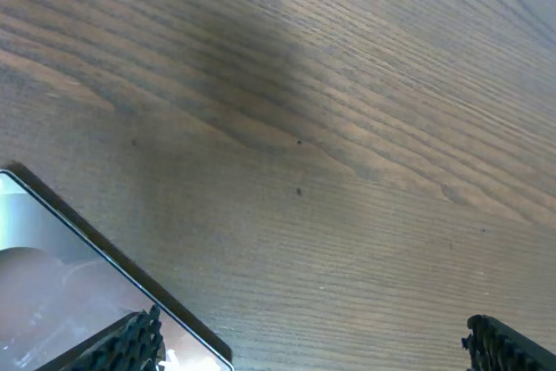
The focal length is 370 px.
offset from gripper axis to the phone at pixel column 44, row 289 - left: 140 millimeters, down: 48 millimeters
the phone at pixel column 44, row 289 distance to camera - 186 millimeters
